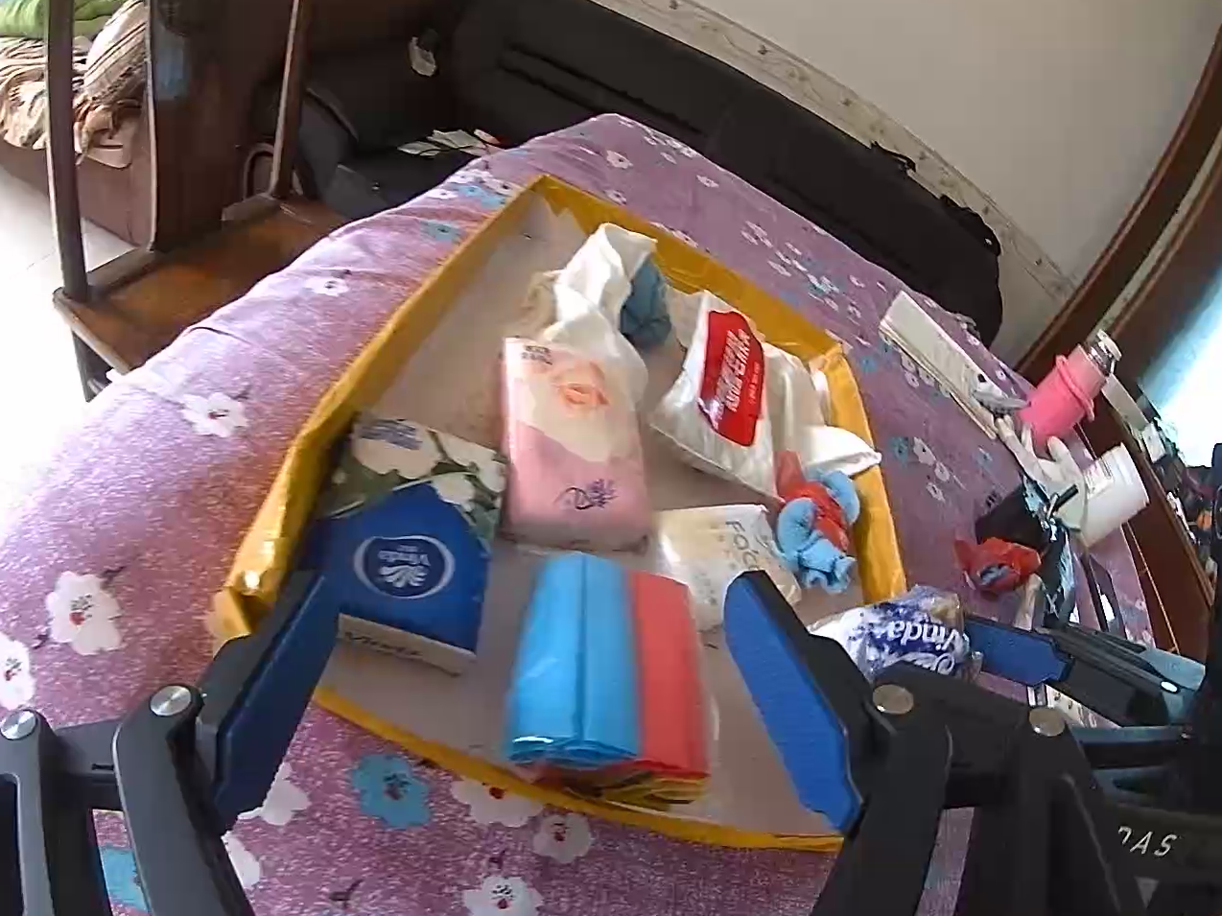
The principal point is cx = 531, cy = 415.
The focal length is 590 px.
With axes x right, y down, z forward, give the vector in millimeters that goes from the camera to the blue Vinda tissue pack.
(-37, 31, 165)
